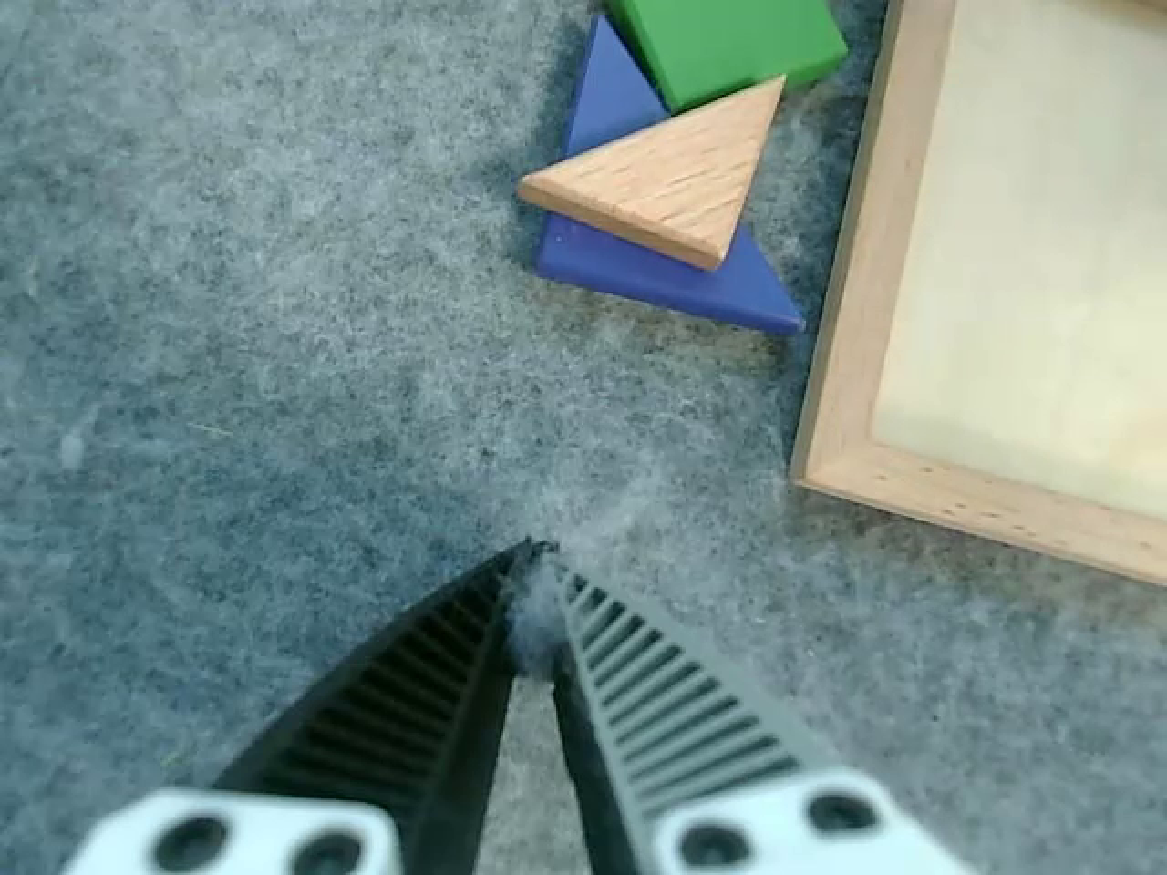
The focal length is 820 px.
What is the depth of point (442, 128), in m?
0.148
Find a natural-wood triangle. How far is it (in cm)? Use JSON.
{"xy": [664, 172], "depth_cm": 13.2}
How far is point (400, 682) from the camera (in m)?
0.097
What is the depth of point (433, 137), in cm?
14.8
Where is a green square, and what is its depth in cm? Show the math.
Position in the image: (728, 42)
Endpoints: (637, 57), (845, 57)
Span in pixels = 845 − 637 = 208 px
Actual span ≈ 3.8 cm
Distance from the camera = focal length × actual span ÷ span in pixels = 820 × 3.8 ÷ 208 = 15.0 cm
